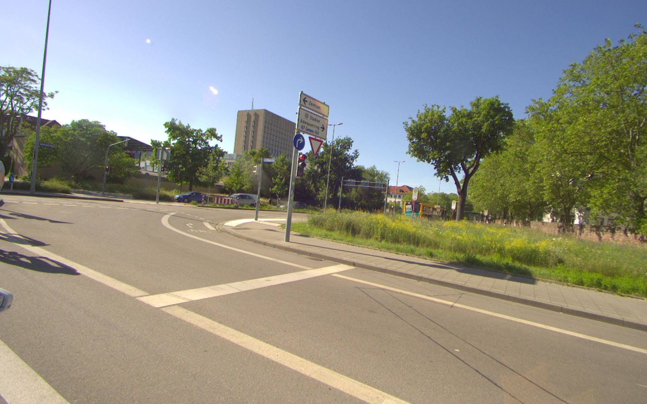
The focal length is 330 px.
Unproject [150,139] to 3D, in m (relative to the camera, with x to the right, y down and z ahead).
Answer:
(-26.35, -10.42, 50.28)

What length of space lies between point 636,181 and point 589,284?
21.9 m

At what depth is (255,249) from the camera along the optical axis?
409 inches

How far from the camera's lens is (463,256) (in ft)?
38.6

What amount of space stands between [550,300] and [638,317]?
1.57m

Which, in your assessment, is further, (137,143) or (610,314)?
(137,143)

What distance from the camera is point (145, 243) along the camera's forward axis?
8.98 m

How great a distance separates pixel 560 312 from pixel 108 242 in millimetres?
10685

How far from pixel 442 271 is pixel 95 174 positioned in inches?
2244

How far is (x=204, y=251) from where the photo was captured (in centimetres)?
906

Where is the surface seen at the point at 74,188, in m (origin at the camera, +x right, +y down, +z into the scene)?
(-30.09, -2.66, 39.96)

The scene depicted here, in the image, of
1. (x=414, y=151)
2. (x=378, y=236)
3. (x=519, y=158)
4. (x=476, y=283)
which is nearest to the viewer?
(x=476, y=283)

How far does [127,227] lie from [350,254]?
7857mm

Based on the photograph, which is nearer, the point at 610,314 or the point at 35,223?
the point at 610,314

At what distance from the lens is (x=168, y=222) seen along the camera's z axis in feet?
48.8

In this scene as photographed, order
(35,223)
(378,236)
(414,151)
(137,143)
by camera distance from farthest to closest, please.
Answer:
(137,143) → (414,151) → (378,236) → (35,223)

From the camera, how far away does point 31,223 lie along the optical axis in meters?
9.78

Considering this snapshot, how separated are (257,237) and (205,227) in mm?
3442

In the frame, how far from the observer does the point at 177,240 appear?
10301 millimetres

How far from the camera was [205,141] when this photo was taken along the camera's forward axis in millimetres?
56250

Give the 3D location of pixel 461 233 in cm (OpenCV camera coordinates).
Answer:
(629, 102, 1535)

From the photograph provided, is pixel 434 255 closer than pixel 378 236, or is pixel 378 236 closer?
pixel 434 255

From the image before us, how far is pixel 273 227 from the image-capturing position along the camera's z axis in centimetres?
1684
